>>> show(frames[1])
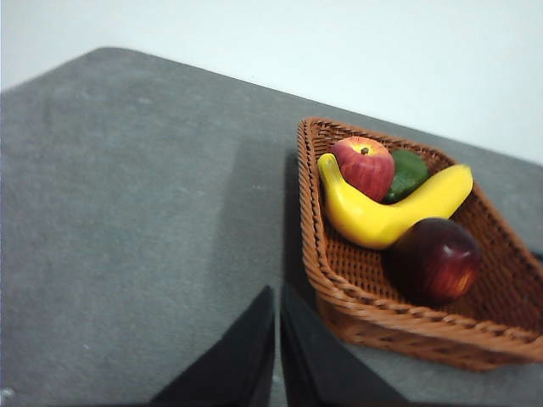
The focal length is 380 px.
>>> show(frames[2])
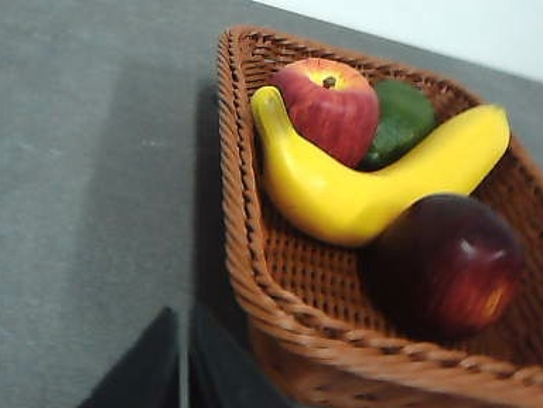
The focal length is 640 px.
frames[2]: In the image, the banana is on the right.
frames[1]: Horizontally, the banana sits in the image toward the right.
